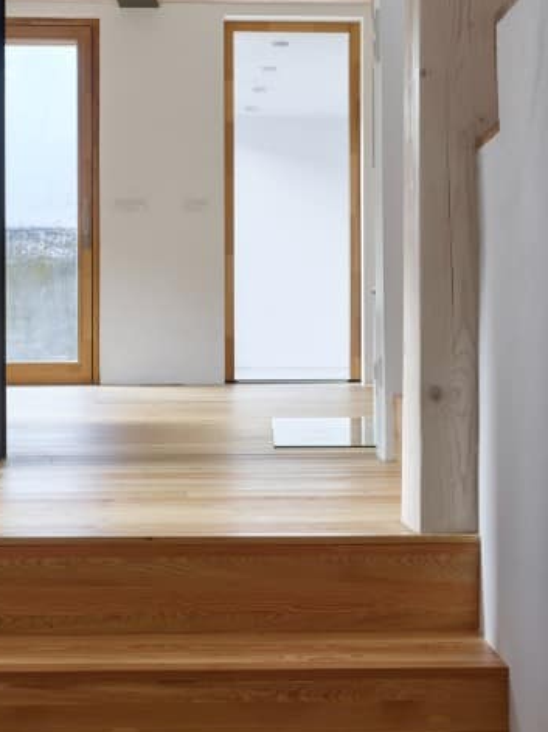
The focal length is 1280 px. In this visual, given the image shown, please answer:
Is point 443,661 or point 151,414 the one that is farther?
point 151,414

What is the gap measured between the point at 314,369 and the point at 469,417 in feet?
27.4

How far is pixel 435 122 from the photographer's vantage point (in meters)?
2.54

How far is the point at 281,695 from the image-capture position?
232cm

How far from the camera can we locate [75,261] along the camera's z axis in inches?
315

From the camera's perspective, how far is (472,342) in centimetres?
255

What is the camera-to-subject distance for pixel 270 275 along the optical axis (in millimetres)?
11294

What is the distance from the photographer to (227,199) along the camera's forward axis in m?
8.02

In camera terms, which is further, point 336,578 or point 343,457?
point 343,457

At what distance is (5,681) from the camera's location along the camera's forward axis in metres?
2.28

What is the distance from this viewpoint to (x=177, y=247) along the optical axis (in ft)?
26.1

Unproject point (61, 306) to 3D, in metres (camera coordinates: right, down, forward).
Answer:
(-1.33, -0.37, 7.98)

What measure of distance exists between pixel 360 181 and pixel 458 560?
5761mm

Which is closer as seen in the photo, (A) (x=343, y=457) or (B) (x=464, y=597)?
(B) (x=464, y=597)

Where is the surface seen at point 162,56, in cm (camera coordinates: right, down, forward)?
(-69, -193, 785)

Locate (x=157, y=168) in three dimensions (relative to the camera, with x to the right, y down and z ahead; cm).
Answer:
(-73, -123, 791)

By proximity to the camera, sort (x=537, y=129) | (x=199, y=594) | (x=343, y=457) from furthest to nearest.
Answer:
1. (x=343, y=457)
2. (x=199, y=594)
3. (x=537, y=129)

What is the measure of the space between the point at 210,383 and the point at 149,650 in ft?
18.3

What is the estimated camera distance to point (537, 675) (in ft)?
6.92

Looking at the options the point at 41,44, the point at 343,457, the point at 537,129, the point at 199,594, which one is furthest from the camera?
the point at 41,44

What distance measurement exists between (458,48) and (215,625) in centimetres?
122

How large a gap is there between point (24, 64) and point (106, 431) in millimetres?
3889

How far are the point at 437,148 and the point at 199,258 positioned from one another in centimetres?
551
